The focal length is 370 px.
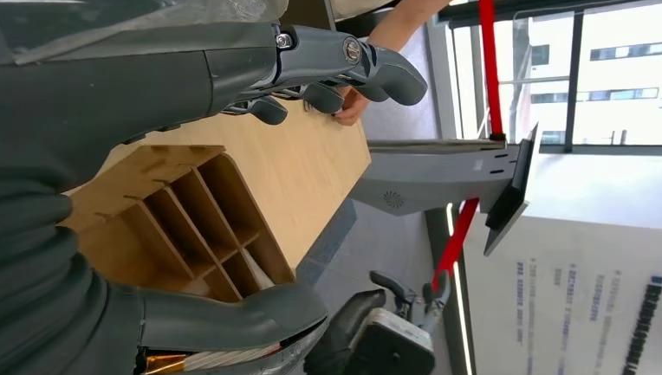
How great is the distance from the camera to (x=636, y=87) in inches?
115.92

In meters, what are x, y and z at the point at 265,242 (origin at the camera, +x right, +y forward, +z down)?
(-0.060, 0.342, 0.051)

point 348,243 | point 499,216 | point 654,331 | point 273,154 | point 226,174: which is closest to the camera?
point 226,174

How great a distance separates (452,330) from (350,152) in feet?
10.925

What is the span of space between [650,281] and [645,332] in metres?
0.500

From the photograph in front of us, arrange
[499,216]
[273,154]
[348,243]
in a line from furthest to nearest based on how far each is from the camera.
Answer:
[348,243], [499,216], [273,154]

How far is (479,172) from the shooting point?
48.20 inches

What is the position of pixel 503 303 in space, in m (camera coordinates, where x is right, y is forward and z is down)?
(1.475, 3.185, 0.992)

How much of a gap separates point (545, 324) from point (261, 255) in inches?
138.10

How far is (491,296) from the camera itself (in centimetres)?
320.1

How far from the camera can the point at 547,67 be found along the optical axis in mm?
3157

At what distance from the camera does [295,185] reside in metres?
0.565

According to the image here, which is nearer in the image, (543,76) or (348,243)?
(348,243)

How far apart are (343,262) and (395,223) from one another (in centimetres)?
71.1

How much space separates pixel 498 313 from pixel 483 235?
32.11 inches

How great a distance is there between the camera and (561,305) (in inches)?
117.19

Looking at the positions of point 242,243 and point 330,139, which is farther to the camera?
point 330,139

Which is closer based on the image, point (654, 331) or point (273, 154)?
point (273, 154)

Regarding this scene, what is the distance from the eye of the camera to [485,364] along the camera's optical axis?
3.600 metres

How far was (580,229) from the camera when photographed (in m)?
2.625

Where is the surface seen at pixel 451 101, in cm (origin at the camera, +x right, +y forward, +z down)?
(97.7, 305.7, -70.0)

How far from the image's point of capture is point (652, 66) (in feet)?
9.342

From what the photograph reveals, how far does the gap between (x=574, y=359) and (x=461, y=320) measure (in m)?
0.957
